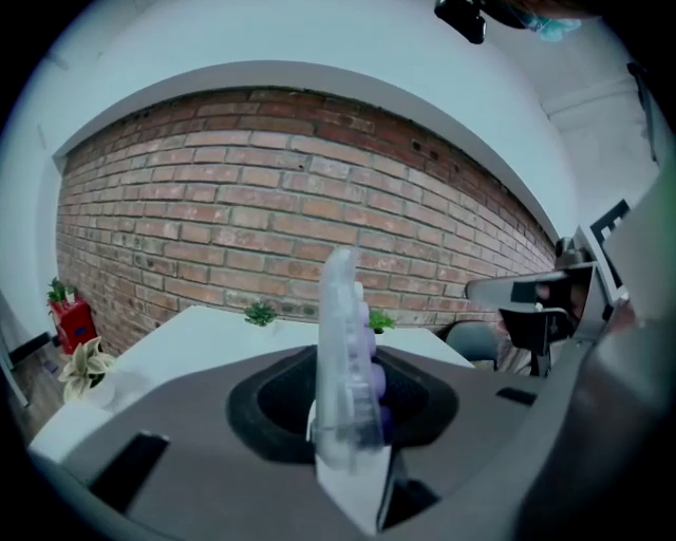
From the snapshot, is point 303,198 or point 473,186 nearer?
point 303,198

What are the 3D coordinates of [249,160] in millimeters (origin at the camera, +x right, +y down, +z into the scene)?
(-239, -298, 348)

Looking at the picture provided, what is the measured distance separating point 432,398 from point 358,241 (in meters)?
0.415

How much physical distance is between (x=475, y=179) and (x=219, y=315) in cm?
101.8

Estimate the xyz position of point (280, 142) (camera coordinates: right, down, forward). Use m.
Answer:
(-0.158, -0.350, 0.352)

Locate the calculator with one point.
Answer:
[345,350]

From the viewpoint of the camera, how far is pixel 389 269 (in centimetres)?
46.7

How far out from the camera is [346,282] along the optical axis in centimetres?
10.4

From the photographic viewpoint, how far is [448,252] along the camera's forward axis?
1.631 feet

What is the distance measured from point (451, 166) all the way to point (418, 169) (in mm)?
162

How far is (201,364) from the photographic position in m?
0.214

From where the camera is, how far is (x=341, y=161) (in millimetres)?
390

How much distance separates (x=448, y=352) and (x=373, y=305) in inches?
10.64

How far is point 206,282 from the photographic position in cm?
38.2

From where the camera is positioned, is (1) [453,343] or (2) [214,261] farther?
(1) [453,343]

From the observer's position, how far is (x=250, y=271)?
0.401m

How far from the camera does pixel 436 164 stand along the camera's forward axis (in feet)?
1.424
